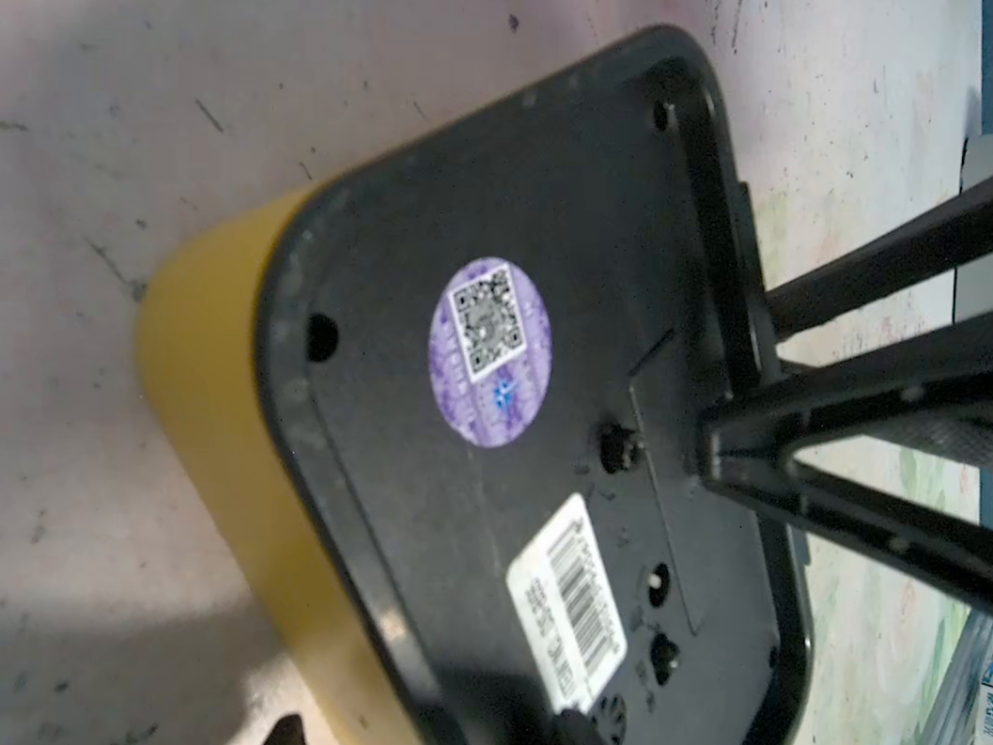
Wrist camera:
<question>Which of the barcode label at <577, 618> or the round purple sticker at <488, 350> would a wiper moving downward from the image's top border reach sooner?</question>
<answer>The round purple sticker</answer>
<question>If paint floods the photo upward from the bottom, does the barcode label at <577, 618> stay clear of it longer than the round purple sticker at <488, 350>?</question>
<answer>No</answer>
